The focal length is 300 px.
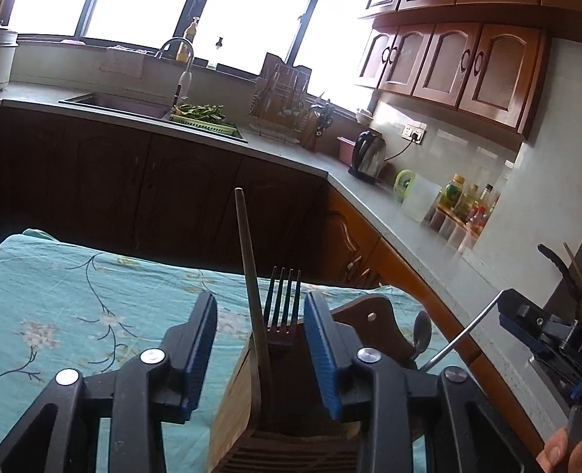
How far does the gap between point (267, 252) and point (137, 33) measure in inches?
54.11

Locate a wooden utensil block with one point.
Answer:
(280, 434)

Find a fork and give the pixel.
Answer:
(282, 337)

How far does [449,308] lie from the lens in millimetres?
604

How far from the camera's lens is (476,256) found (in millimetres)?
907

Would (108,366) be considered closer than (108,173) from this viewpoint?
Yes

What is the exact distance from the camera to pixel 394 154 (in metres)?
1.74

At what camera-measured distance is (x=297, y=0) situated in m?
1.40

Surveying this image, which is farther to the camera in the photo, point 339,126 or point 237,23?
point 339,126

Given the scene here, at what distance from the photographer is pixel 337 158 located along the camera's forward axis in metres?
1.72

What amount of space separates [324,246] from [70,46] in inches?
65.57

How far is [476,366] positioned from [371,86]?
1.57 meters

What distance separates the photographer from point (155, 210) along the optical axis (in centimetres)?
106.6

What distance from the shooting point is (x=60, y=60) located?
3.437 ft

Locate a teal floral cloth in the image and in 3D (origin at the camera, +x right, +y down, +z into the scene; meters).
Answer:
(30, 309), at (-0.279, 0.085, 0.227)

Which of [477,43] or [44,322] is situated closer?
[44,322]

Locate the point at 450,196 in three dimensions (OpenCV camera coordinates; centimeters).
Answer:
(73.2, -17.2, 122.3)

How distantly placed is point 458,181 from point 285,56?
1200 mm

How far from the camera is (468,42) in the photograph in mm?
908

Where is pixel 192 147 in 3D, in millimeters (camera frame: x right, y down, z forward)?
(-344, -315, 983)

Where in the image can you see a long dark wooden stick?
(251, 280)
